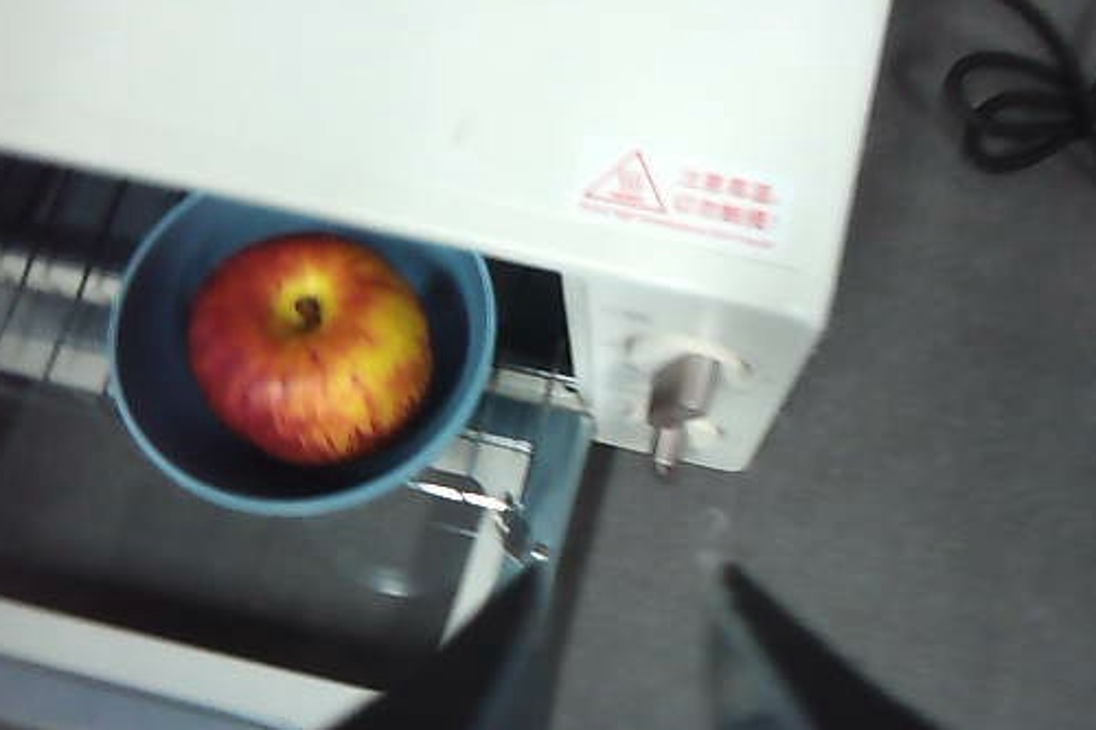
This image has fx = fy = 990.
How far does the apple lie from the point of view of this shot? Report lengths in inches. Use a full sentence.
From where the picture was taken, the apple is about 11.3 in away.
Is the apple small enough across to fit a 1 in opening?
nope
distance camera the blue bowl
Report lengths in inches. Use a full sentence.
The distance between the lens and the blue bowl is 11.4 in.
